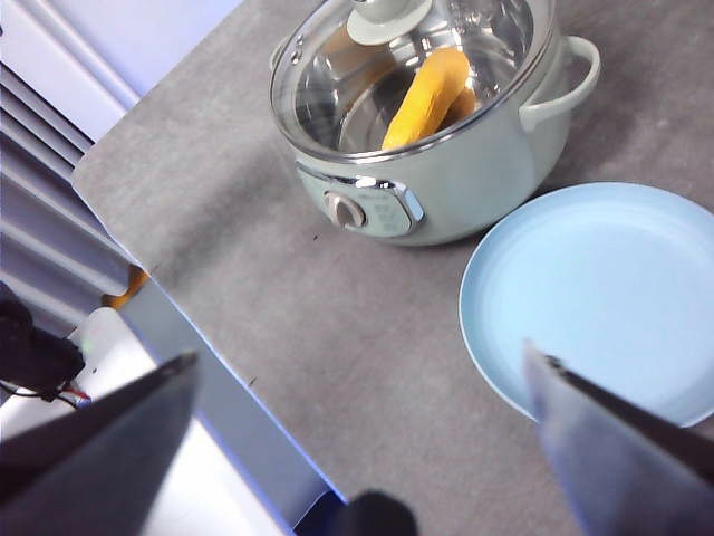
does the gripper's pointing line pass within 43 mm of the lid @ (338,89) no
What's the distance between the gripper's fingertips and the yellow ribbed corn @ (440,80)? (Unit: mm) Tell me briefly. 370 mm, roughly.
Does the light-blue plate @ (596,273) lie closer than 200 mm to the tips of the claw? no
Robot self-check: advance 670 mm in gripper direction; still short of the lid @ (338,89)? no
